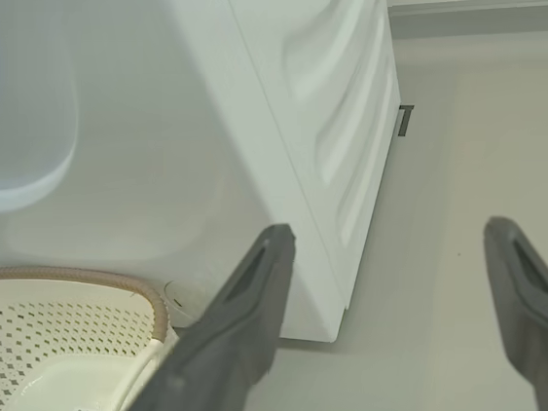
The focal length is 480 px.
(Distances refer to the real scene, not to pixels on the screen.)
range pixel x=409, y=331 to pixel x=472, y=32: 25 in
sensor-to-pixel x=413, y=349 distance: 19 in
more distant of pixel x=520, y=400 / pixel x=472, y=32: pixel x=472, y=32
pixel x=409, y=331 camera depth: 20 in
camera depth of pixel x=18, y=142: 16 in
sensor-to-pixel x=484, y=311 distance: 19 in
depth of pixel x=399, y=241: 23 in
